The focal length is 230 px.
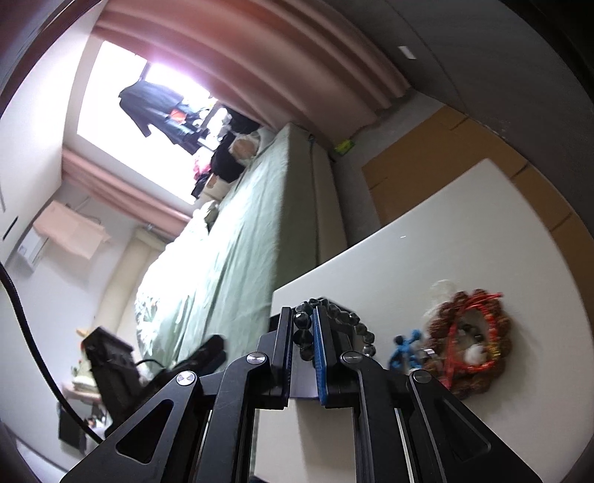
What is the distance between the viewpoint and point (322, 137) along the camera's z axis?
1.455 m

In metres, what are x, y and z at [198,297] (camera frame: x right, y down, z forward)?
(-0.481, 0.195, 0.984)

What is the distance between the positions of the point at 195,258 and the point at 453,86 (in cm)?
170.6

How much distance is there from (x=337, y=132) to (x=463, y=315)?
1542mm

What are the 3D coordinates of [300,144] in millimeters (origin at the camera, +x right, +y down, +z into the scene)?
(-3, -612, 1162)

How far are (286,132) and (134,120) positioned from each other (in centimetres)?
154.8

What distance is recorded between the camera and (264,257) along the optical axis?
58.7 centimetres

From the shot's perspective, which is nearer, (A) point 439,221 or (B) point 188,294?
(A) point 439,221

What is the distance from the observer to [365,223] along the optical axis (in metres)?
1.011

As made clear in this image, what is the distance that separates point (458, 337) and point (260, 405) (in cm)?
16.8

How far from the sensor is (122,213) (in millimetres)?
1788

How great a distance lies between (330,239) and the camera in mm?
802

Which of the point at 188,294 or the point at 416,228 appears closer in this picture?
the point at 416,228

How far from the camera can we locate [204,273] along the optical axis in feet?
3.556

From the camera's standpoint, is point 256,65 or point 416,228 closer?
point 416,228

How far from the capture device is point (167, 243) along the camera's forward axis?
2.251m

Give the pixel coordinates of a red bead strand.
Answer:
(483, 323)

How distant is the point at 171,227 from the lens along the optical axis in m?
2.024

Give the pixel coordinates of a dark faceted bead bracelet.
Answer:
(353, 318)
